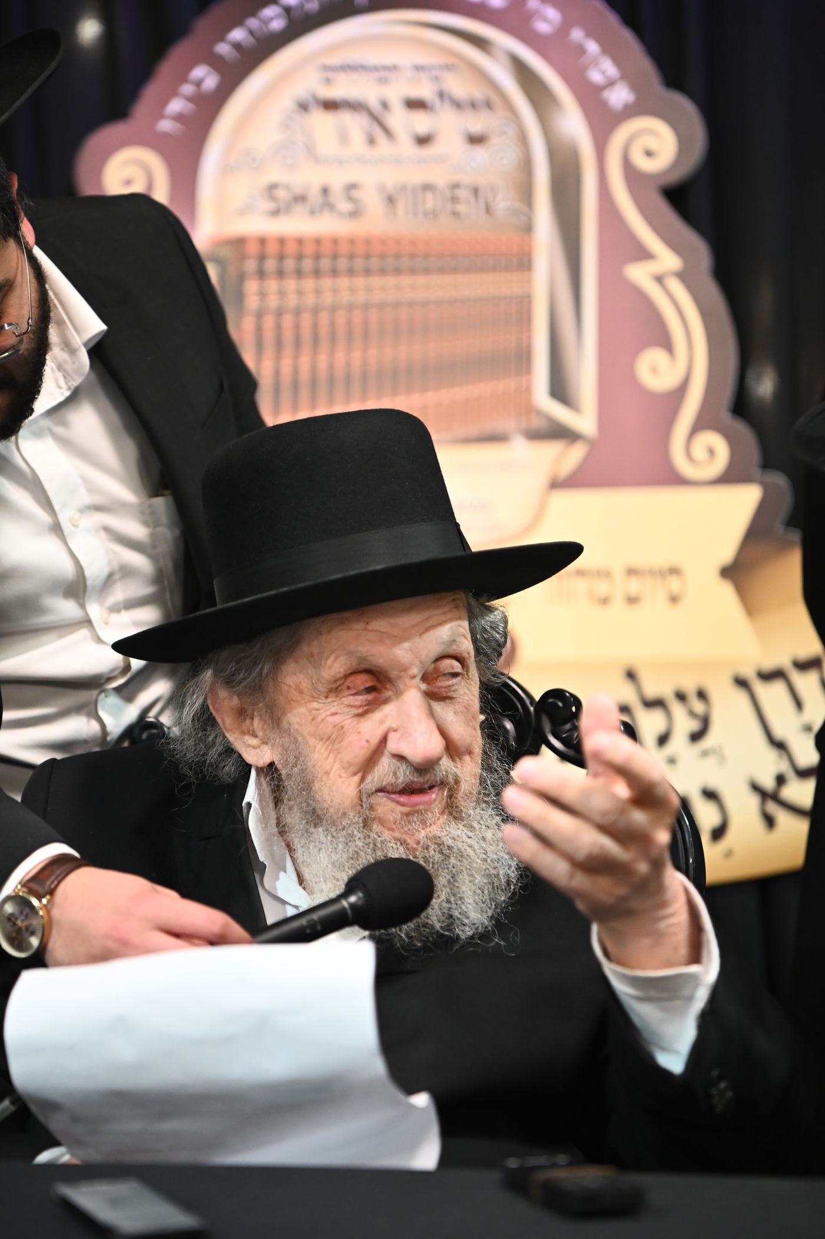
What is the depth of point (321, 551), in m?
1.630
